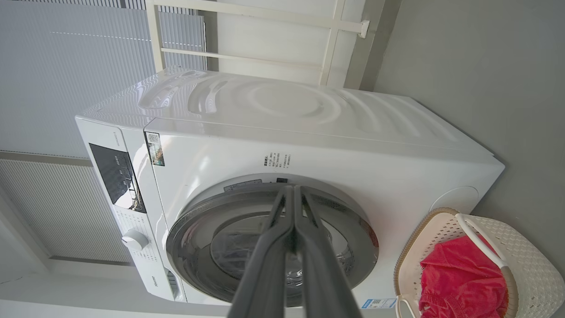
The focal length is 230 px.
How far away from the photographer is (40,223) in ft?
5.514

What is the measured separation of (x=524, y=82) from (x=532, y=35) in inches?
3.57

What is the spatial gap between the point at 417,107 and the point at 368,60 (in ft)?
1.863

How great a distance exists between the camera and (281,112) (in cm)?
46.8

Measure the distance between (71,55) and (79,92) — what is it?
0.642 ft

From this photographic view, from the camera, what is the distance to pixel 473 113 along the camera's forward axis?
53.1 centimetres

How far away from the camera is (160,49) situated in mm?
1002

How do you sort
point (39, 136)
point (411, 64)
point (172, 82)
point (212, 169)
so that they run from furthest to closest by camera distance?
point (39, 136), point (411, 64), point (172, 82), point (212, 169)

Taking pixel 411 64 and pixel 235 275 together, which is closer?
pixel 235 275

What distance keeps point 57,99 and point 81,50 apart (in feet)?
1.162

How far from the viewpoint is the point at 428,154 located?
40.1 cm

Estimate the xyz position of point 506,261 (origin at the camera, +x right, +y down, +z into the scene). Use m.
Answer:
(0.309, 0.142, 0.293)

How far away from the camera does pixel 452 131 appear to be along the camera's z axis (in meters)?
0.488

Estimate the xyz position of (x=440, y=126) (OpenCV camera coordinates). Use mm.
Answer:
(360, -73, 502)

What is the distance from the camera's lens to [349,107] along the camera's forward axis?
53.4 cm

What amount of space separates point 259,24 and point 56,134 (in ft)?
4.545

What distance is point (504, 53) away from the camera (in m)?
0.457

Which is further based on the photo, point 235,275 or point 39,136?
point 39,136

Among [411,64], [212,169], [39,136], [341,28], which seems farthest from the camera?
[39,136]

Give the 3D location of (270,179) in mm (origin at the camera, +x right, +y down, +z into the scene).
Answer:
(-23, 38, 411)

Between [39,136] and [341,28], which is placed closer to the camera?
[341,28]

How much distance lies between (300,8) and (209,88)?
741 millimetres

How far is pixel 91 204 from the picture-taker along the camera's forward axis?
1.592m
